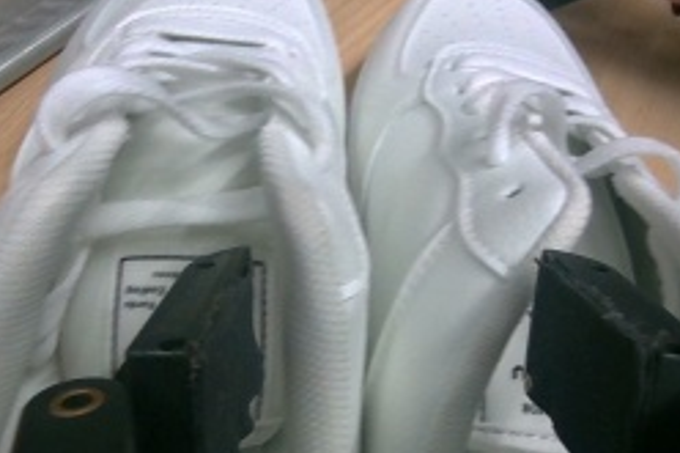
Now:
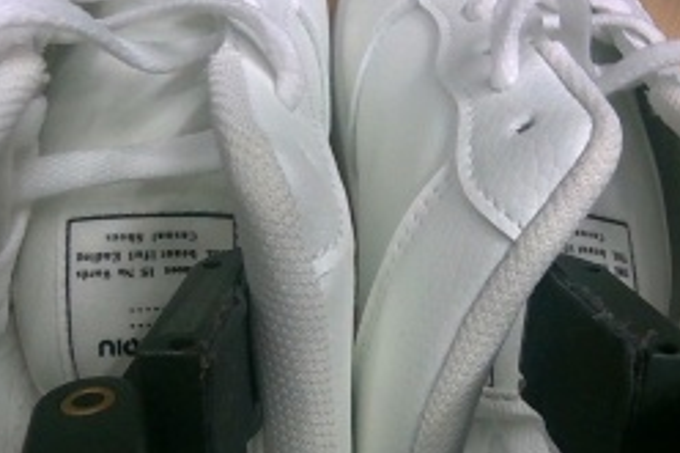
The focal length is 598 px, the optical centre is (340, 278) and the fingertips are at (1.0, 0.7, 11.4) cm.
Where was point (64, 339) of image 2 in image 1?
[108, 360]
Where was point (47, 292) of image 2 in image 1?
[96, 319]
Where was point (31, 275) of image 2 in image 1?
[83, 305]
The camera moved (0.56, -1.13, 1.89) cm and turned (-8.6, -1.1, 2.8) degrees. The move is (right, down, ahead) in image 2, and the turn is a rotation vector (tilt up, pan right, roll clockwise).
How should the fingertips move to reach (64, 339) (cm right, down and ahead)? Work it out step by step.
Same point in image 1: (108, 360)
Lens distortion: small
With the camera's turn undone = (108, 360) rotated by (8.6, 1.1, -2.8) degrees = (125, 280)
Disparity in x = 125 − 64 = 61 px
Pixels from centre = 125 − 340 = -215 px
Depth = (focal length × move right − pixels from centre × move ahead) / disparity = (598 × 0.56 − (-215) × 1.89) / 61 = (334.88 − (-406.35)) / 61 = 741.23 / 61 = 12.2 cm
Right of the camera = (x − centre x) × depth / focal length = (64 − 340) × 12.2 / 598 = -5.6 cm
Down from the camera = (y − centre y) × depth / focal length = (339 − 278) × 12.2 / 598 = 1.2 cm
Offset = (right, down, depth) − fingertips = (-5.6, 1.2, 12.2) − (1.0, 0.7, 11.4) = (-6.6, 0.5, 0.8) cm
Would the fingertips close on that exact spot? no
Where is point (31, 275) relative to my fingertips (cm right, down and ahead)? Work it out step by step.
Same point in image 1: (83, 305)
Lens distortion: small
With the camera's turn undone = (83, 305) rotated by (8.6, 1.1, -2.8) degrees = (95, 227)
Disparity in x = 95 − 31 = 64 px
Pixels from centre = 95 − 340 = -245 px
Depth = (focal length × move right − pixels from centre × move ahead) / disparity = (598 × 0.56 − (-245) × 1.89) / 64 = (334.88 − (-463.05)) / 64 = 797.93 / 64 = 12.5 cm
Right of the camera = (x − centre x) × depth / focal length = (31 − 340) × 12.5 / 598 = -6.5 cm
Down from the camera = (y − centre y) × depth / focal length = (275 − 278) × 12.5 / 598 = -0.1 cm
Offset = (right, down, depth) − fingertips = (-6.5, -0.1, 12.5) − (1.0, 0.7, 11.4) = (-7.5, -0.8, 1.1) cm
Would the fingertips close on that exact spot? no
